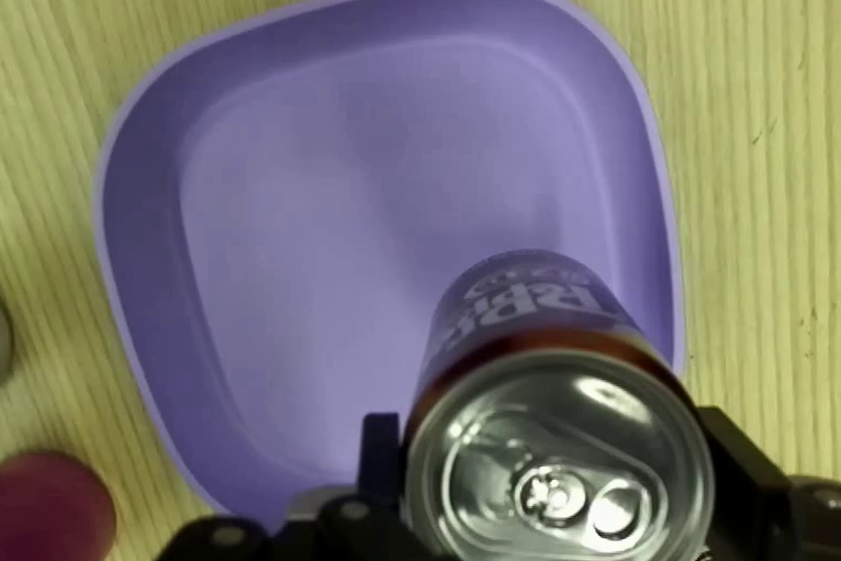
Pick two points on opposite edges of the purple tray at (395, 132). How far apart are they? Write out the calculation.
Physical size ≈ 18.4 cm
Edge pixels: (120, 329), (653, 119)
Size in pixels = √((653 - 120)² + (329 - 119)²) = 573 px
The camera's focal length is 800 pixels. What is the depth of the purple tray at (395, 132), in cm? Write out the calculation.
Distance from the camera = focal length × physical size / size in pixels = 800 × 18.4 / 573 = 25.7 cm
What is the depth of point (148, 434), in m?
0.319
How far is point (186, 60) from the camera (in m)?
0.262
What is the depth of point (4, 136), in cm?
28.5
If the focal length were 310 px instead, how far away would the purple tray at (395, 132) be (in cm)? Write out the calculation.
Distance from the camera = focal length × physical size / size in pixels = 310 × 18.4 / 573 = 10.0 cm
